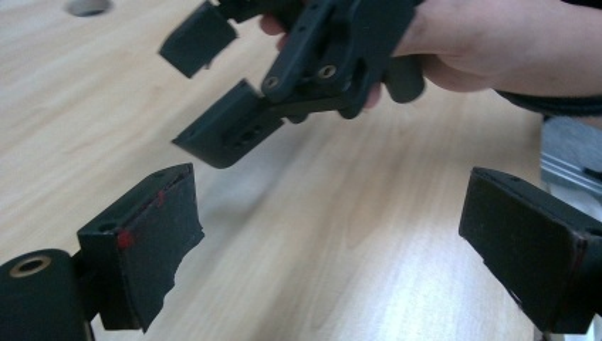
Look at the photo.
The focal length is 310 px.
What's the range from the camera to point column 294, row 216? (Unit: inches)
about 8.9 inches
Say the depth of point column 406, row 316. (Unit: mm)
about 193 millimetres
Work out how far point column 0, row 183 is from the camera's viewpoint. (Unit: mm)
about 218 millimetres
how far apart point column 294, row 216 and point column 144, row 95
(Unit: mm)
about 184 millimetres
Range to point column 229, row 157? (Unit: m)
about 0.127 metres
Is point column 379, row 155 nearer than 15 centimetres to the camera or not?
nope
